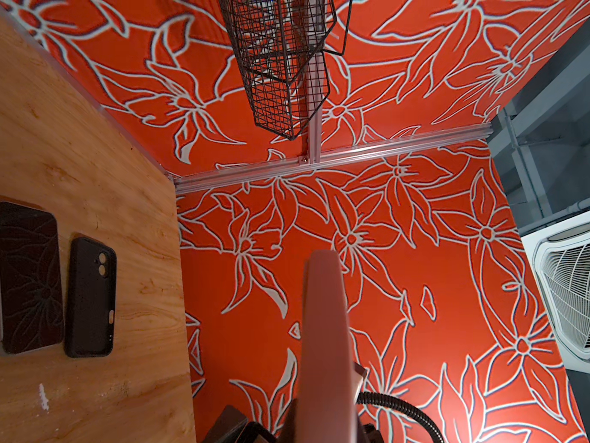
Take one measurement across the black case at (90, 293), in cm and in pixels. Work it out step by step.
Physical span ~ 15.4 cm
Edges: (87, 357), (94, 239)
Span in the image = sqrt((94 - 87)**2 + (357 - 239)**2) = 118 px
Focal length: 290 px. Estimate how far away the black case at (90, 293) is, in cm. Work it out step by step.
Distance = focal length * physical span / span in the image = 290 * 15.4 / 118 = 37.8 cm
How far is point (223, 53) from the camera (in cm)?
49.2
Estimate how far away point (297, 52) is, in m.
0.470
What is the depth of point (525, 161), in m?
2.524
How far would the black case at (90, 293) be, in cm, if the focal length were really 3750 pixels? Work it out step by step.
Distance = focal length * physical span / span in the image = 3750 * 15.4 / 118 = 489.4 cm
